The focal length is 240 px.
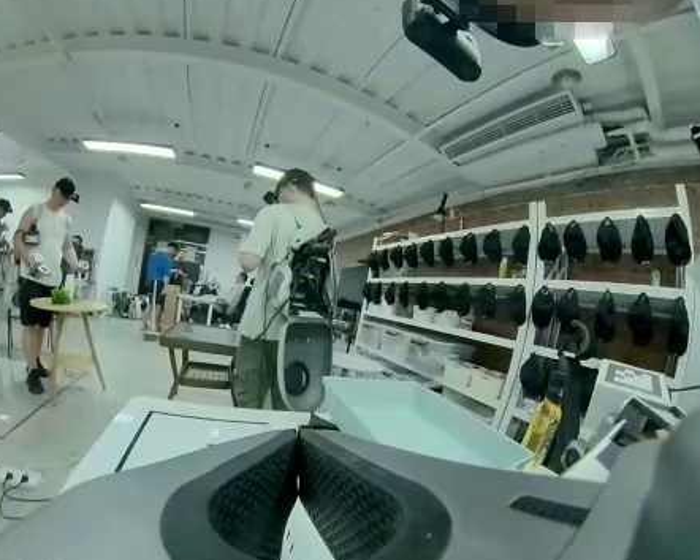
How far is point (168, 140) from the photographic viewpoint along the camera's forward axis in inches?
111.61

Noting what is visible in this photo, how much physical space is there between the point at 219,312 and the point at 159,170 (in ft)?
10.410

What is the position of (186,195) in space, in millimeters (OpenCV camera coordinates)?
(-3645, -2101, 4604)

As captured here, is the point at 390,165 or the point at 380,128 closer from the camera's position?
the point at 380,128

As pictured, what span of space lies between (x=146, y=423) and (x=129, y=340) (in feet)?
12.943

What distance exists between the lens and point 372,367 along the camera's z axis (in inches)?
64.26

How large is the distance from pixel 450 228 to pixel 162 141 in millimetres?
4348

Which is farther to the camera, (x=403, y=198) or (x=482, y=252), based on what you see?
(x=403, y=198)

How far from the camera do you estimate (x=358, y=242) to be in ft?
17.500

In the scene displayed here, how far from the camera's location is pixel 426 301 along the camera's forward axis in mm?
2532

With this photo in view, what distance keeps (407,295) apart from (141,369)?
324.9 cm

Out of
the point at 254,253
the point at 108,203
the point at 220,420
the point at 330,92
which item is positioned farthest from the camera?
the point at 108,203

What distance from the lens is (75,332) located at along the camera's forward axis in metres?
2.092

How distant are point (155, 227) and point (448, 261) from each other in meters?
5.774

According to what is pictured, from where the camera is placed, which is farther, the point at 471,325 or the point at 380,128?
the point at 380,128

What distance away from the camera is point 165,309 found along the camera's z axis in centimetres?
327.8

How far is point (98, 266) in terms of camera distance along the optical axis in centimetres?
325.1

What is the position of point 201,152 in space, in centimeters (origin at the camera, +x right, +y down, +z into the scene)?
(-232.2, -222.7, 330.1)

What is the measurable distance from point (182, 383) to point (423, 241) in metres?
2.801

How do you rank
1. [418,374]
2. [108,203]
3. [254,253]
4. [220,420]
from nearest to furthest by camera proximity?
[220,420], [254,253], [418,374], [108,203]

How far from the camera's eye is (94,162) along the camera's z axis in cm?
283.0

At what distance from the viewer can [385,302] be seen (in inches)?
126.42

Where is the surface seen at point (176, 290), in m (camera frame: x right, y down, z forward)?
(-2.931, 0.106, 3.394)
